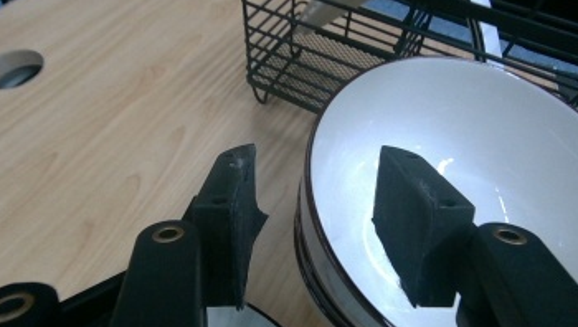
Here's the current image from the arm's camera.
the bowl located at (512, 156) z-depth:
16 cm.
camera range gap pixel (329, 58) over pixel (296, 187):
6 cm.
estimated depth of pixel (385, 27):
35 cm.
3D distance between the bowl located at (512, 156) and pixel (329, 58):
18 cm.
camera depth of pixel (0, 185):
24 cm.
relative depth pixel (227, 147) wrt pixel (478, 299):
19 cm.
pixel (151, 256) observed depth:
6 cm.
